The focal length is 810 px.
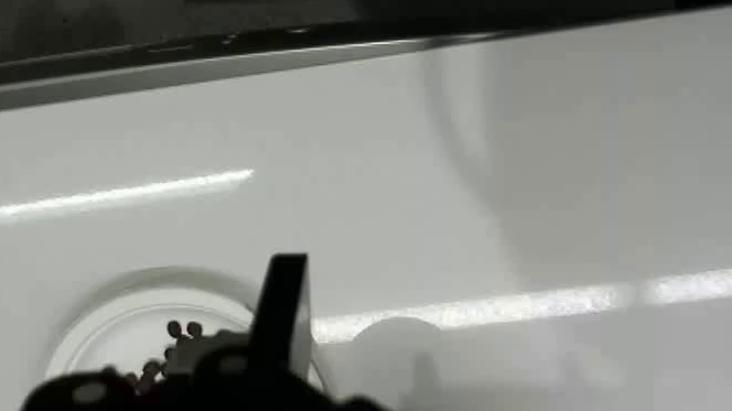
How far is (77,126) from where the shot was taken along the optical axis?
1.321ft

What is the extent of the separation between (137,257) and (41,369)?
0.084m

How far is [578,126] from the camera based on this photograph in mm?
385

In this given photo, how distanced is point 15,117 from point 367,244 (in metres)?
0.186

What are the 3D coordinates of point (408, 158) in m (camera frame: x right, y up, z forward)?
(0.021, 0.023, 0.394)

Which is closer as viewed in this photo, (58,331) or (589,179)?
(589,179)

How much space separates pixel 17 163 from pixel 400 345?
214 mm

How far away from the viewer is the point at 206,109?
39.6 cm

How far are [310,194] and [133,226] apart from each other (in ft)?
0.301

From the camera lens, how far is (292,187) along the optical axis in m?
0.401

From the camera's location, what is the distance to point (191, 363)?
0.420m

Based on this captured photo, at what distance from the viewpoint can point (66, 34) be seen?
51.96 inches

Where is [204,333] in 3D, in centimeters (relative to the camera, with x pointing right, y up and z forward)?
(-8.3, -6.6, 42.1)

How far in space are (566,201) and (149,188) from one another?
0.677 feet

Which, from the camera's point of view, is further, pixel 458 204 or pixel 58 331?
pixel 58 331

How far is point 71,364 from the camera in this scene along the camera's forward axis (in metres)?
0.419

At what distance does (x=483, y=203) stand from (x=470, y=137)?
0.109 ft

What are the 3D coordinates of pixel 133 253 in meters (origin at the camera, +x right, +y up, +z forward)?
(-0.118, -0.025, 0.414)

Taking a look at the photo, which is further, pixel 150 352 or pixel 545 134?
pixel 150 352

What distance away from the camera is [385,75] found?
1.268 ft

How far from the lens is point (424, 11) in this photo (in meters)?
1.283
